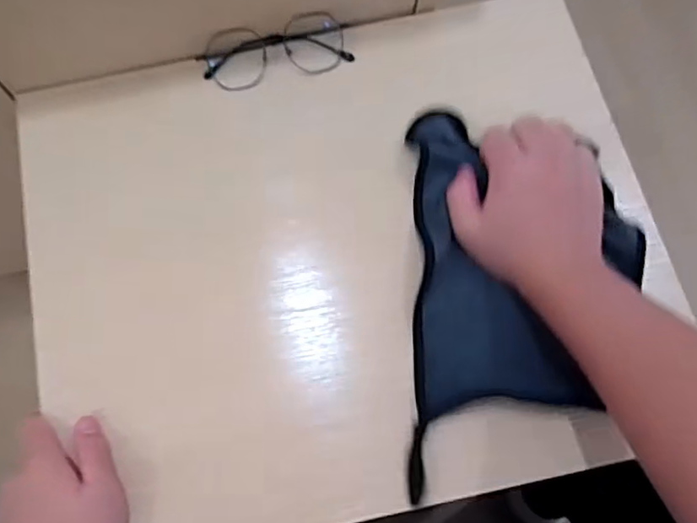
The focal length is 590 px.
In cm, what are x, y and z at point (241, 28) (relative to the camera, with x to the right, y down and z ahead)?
(-9.3, -20.3, 50.6)

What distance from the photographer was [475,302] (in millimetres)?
453

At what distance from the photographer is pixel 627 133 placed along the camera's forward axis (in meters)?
1.32

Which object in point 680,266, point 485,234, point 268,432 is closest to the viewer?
point 485,234

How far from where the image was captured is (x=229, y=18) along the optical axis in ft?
1.67

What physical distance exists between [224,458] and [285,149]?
0.873 ft

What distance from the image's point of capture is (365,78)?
0.53 meters

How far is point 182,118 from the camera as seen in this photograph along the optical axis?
0.50 metres

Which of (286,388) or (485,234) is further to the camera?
(286,388)

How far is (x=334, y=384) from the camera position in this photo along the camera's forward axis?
51.6 cm

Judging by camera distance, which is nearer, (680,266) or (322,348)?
(322,348)

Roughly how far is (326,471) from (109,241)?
261 millimetres

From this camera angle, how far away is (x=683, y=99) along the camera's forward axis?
4.198 feet

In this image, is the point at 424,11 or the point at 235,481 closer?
the point at 235,481

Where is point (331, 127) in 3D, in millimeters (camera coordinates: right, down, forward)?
(-16, -119, 528)

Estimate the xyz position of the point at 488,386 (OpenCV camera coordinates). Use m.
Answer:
(0.099, 0.090, 0.437)

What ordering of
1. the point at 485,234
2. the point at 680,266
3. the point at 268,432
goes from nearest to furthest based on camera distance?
the point at 485,234
the point at 268,432
the point at 680,266

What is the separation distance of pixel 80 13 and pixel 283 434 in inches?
14.78

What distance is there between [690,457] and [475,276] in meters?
0.18

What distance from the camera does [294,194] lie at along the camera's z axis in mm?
528

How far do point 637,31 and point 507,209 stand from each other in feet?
3.57

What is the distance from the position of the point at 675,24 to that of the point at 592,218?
1.06 meters

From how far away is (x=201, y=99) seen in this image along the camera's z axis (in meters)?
0.51
